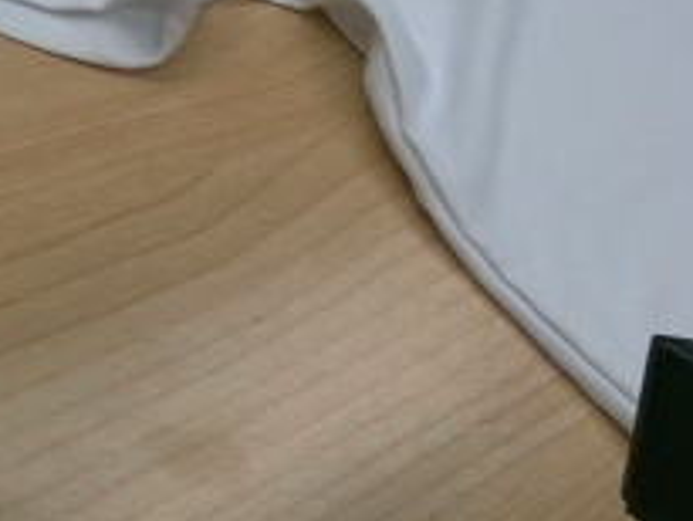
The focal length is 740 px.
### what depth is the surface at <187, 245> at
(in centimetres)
14.1

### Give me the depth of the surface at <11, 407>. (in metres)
0.114

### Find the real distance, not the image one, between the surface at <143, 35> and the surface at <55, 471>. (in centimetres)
10.3

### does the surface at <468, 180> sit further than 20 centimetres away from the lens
No.

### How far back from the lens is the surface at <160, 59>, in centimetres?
16.5

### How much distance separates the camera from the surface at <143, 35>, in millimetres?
166

